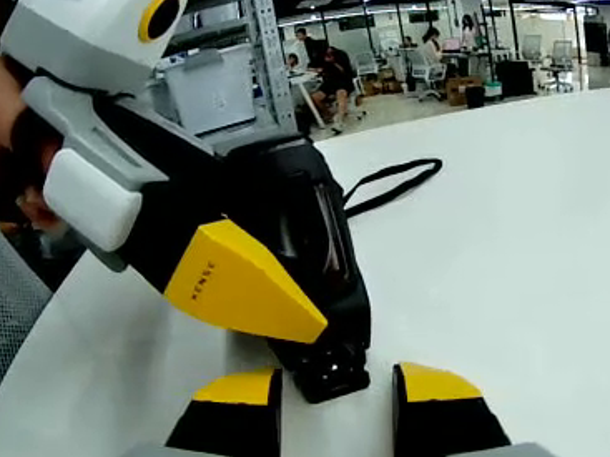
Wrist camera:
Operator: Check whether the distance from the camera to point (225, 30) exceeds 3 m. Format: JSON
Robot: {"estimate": false}
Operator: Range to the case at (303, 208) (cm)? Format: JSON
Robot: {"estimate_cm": 12}
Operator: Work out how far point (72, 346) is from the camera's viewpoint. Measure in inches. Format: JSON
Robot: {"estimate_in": 7}
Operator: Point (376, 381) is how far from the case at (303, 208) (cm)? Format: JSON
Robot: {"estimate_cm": 7}
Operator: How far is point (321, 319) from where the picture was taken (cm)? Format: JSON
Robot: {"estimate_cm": 11}
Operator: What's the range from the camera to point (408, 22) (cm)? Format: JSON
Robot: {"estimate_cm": 483}
